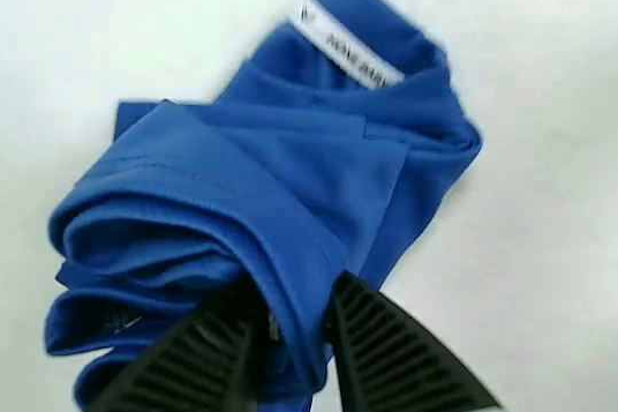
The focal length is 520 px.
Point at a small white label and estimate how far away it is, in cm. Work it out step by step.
Pixel: (349, 44)
Edges: (300, 10), (388, 85)
Apparent size = √((388 − 300)² + (85 − 10)²) = 116 px
Real size ≈ 4.3 cm
Distance from the camera = focal length × real size ÷ apparent size = 520 × 4.3 ÷ 116 = 19.3 cm
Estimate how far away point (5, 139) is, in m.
0.220
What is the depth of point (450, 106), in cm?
18.8
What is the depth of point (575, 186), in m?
0.207
